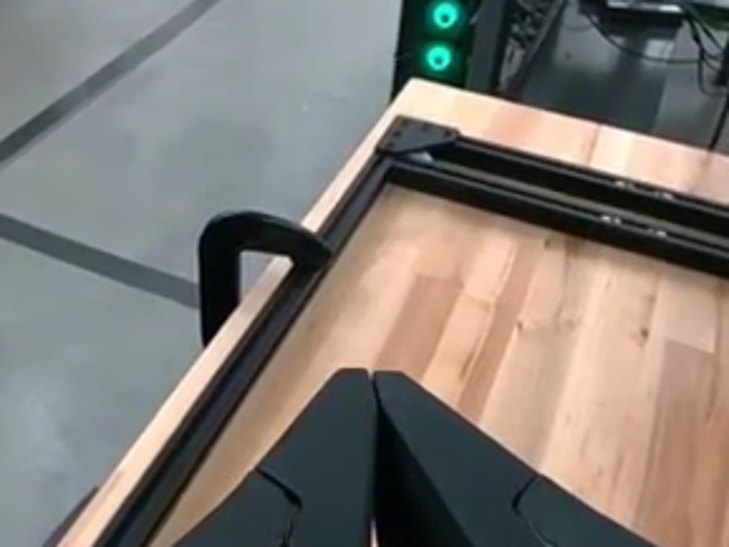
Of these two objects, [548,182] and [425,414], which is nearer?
[425,414]

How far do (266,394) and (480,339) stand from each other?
155mm

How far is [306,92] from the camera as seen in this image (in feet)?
8.11

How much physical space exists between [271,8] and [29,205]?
51.75 inches

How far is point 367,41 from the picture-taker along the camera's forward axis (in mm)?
2745

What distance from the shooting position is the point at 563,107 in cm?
243.0

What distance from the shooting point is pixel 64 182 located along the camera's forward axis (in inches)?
80.68

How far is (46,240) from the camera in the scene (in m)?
1.87

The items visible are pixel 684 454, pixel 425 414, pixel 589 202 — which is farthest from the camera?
pixel 589 202

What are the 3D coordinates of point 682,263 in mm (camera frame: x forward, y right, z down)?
(645, 243, -8)

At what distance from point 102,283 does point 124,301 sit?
81 millimetres

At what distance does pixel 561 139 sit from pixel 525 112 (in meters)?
0.05

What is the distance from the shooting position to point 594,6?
8.375 ft

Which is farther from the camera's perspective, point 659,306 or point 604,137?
point 604,137

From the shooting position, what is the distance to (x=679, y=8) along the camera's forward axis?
2526 millimetres

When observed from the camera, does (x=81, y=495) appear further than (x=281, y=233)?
Yes

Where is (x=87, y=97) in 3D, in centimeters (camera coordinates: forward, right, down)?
(237.9, -83.0, -52.7)

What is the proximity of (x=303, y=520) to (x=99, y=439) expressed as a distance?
1511mm

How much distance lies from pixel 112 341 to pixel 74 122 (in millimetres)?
892

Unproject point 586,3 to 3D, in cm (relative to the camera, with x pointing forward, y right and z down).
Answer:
(257.4, 68.2, -83.7)

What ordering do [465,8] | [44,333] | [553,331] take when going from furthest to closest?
[465,8]
[44,333]
[553,331]

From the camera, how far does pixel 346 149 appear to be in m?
2.25

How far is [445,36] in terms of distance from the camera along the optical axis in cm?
206.9
